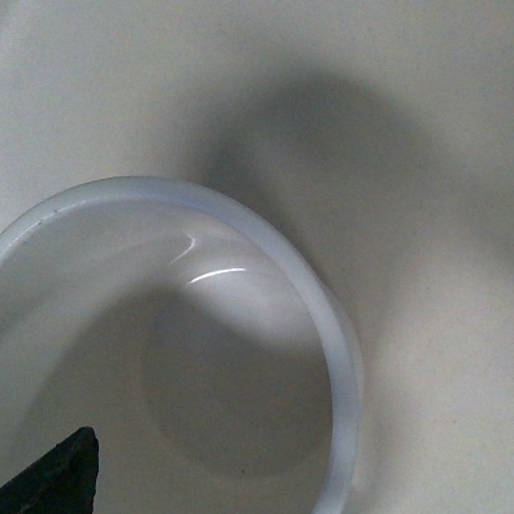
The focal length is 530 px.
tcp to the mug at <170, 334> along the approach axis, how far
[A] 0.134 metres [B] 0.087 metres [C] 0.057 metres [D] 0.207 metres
B
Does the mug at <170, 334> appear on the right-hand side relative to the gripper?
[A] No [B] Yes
A
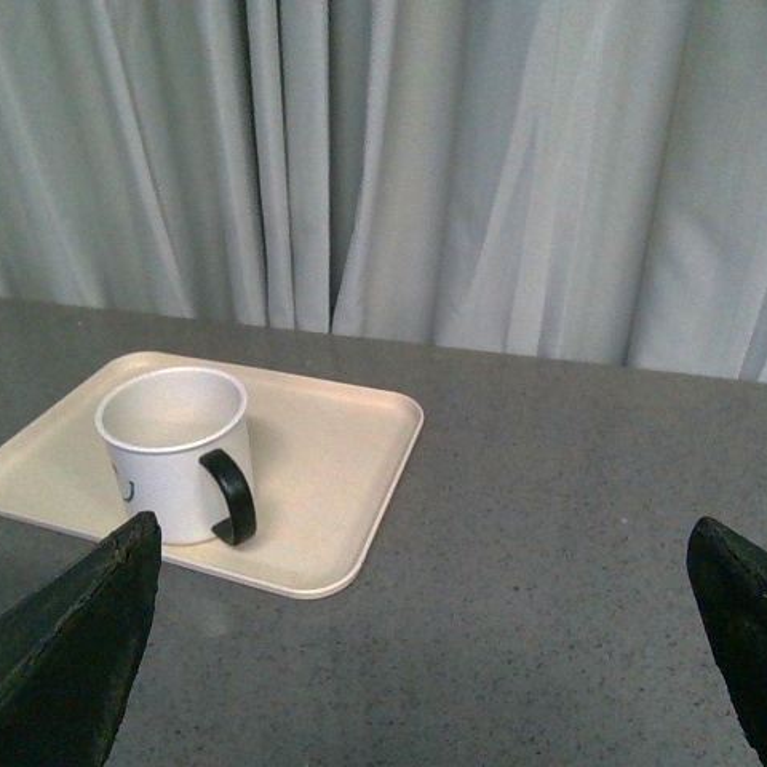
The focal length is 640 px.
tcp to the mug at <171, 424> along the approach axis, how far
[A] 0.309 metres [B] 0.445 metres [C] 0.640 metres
A
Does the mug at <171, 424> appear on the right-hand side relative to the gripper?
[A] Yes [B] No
B
